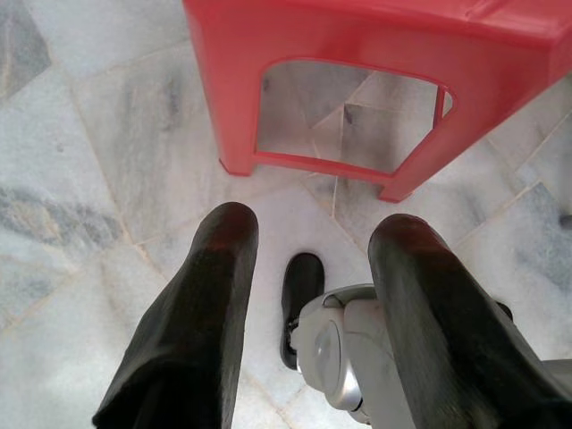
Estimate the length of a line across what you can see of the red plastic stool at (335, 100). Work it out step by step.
True size ≈ 26.6 cm
Edge pixels: (207, 100), (528, 100)
Apparent size = 528 − 207 = 321 px
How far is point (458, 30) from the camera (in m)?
0.217
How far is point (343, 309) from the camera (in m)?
0.297
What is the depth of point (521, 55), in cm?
22.3
